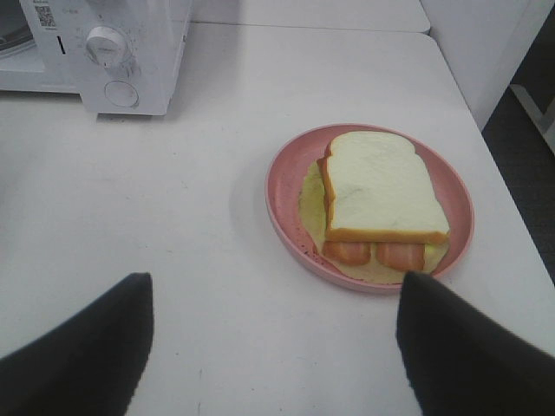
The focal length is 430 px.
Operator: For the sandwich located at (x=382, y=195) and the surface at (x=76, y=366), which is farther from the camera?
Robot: sandwich located at (x=382, y=195)
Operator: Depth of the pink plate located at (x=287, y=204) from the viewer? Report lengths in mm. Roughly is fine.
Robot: 443
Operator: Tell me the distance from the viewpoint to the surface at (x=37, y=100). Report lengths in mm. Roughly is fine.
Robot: 544
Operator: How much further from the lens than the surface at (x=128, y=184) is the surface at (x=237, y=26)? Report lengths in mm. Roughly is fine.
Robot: 227
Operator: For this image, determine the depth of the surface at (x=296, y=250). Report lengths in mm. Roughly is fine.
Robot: 395
